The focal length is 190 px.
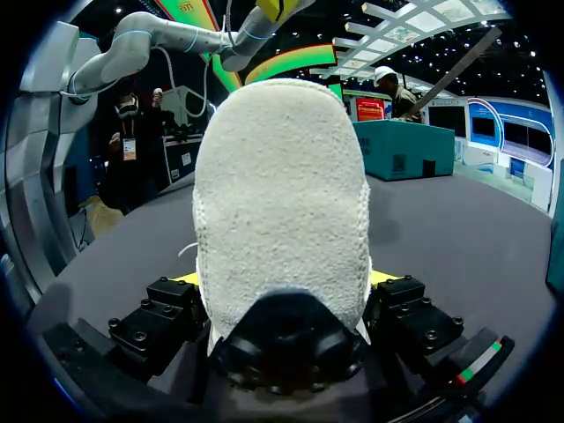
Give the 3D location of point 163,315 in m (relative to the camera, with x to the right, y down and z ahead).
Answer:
(-0.048, 0.044, 0.051)

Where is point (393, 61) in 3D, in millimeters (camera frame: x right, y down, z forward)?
(3826, -5036, 4384)

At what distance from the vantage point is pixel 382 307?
0.211 ft

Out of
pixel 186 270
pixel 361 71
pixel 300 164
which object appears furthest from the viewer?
pixel 361 71

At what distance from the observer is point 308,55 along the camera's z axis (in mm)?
5502

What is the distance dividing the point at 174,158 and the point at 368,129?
2.130 m

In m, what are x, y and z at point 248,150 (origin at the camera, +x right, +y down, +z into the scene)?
(-0.012, -0.017, 0.060)

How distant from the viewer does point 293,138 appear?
0.060 m

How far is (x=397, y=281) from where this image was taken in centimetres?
7.1

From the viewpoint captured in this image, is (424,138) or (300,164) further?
(424,138)

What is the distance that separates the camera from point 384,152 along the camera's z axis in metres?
0.374

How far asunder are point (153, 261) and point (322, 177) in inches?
8.23

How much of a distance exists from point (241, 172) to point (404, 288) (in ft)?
0.269

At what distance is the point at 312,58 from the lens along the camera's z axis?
5.561 m

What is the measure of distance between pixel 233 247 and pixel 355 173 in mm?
49

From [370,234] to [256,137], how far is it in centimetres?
17.8

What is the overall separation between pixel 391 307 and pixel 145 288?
0.192 meters

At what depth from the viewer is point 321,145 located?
61mm

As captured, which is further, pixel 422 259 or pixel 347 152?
pixel 422 259

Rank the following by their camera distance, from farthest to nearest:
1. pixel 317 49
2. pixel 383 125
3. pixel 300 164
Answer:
pixel 317 49, pixel 383 125, pixel 300 164

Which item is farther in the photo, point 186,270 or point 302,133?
point 186,270

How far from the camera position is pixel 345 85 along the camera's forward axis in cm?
619.4

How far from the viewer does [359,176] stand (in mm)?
64
